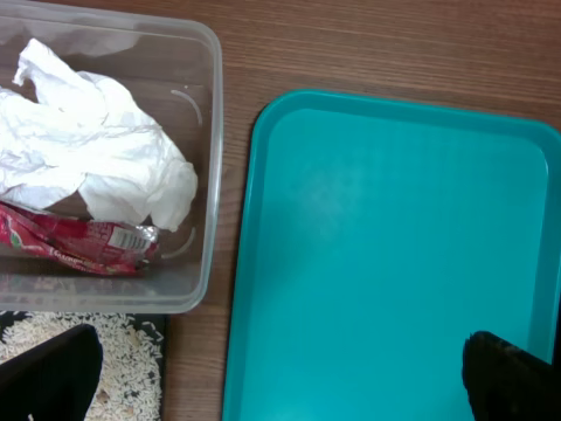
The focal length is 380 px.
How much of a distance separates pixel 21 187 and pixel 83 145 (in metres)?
0.060

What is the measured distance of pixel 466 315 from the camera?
0.359 m

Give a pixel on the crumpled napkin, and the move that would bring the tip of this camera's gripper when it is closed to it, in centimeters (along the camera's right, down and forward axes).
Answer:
[83, 140], offset (-15.5, -8.9, 20.4)

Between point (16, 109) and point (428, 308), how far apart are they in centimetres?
39.3

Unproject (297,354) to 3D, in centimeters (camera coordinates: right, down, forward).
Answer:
(1.5, 13.2, 34.5)

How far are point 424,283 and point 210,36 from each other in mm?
278

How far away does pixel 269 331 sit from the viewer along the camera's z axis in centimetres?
34.2

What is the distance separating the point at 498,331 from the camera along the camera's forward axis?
0.363 metres

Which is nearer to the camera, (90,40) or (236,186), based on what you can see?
(90,40)

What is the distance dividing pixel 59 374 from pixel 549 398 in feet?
0.309

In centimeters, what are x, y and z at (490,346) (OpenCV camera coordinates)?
(4.7, 3.1, 8.4)

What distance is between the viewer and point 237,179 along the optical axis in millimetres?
339

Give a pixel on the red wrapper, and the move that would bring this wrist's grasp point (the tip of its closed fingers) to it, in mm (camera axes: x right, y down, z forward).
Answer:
(73, 240), offset (-167, -10, 210)

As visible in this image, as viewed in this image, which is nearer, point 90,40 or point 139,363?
point 90,40

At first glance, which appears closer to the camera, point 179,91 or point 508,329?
point 179,91

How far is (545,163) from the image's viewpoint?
361 millimetres

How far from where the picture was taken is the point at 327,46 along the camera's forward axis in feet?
1.126

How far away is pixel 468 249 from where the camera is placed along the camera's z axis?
1.174 ft

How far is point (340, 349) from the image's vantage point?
0.348 meters

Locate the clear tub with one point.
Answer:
(208,177)
